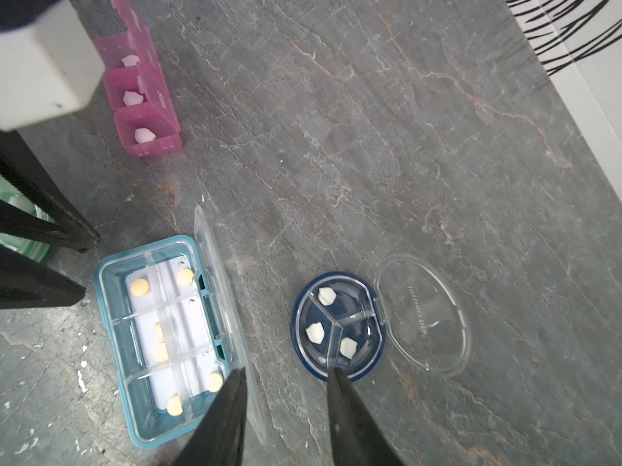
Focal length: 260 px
1. Work out how far the point at (307, 186) is from the dark round pillbox at pixel (340, 327). [cm]
About 11.0 cm, straight-line.
2. Ranking the blue-grey rectangular pillbox at pixel (162, 339) and the point at (203, 121) by distance from the camera, which comes out farther?
The farther one is the point at (203, 121).
3. Give me the depth of the point at (260, 446). [cm]
About 18.3 cm from the camera.
